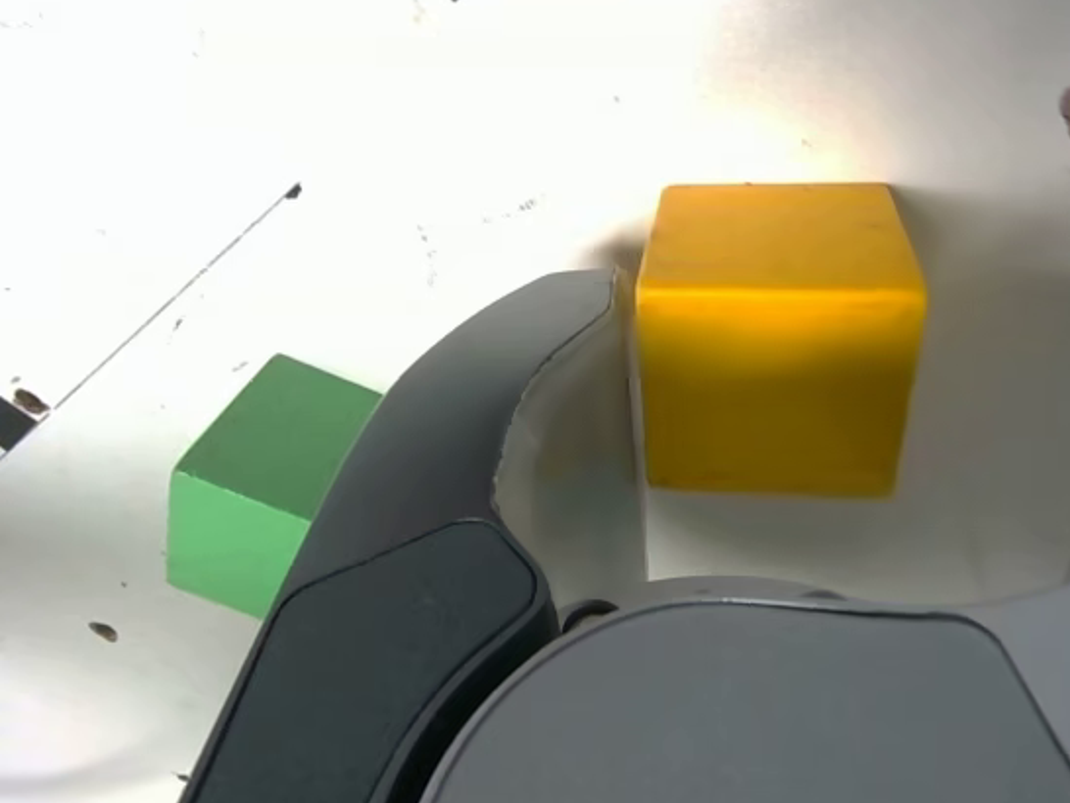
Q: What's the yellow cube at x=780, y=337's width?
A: That'd be about 0.039 metres.
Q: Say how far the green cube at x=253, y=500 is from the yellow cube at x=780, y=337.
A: Around 0.106 metres, point to point.
